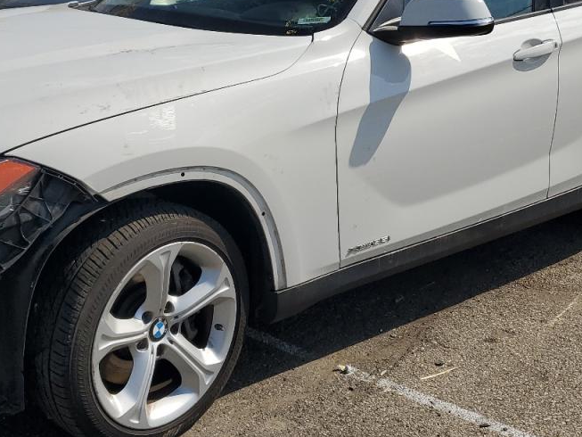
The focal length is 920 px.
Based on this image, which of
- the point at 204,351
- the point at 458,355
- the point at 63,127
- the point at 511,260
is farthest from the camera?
the point at 511,260

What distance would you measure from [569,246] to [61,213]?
3217 mm

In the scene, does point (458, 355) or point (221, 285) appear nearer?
point (221, 285)

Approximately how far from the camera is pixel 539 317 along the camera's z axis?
413 centimetres

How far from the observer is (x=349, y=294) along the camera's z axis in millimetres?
4341

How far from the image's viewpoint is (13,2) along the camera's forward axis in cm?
795

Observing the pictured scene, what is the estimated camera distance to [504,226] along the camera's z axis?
395cm

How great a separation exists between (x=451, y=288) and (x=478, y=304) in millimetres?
202

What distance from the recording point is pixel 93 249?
8.79ft

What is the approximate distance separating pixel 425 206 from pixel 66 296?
1.50 m

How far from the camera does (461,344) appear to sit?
385 centimetres

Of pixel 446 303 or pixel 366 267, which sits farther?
pixel 446 303

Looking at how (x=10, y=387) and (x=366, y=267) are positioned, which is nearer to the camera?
(x=10, y=387)

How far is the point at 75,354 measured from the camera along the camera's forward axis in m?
2.68

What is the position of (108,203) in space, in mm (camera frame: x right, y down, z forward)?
(-537, -43, 2684)

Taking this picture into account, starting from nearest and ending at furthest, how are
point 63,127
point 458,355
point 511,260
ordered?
1. point 63,127
2. point 458,355
3. point 511,260

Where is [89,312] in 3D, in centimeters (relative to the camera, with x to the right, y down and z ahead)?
(-58, 27, 267)

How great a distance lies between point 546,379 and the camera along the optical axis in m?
3.57

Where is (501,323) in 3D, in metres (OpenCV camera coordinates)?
(0.90, 0.45, 4.06)

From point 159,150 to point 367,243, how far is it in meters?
1.00

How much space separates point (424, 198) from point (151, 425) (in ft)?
4.38

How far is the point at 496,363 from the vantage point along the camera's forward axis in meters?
3.70

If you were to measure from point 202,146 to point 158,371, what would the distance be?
84 cm
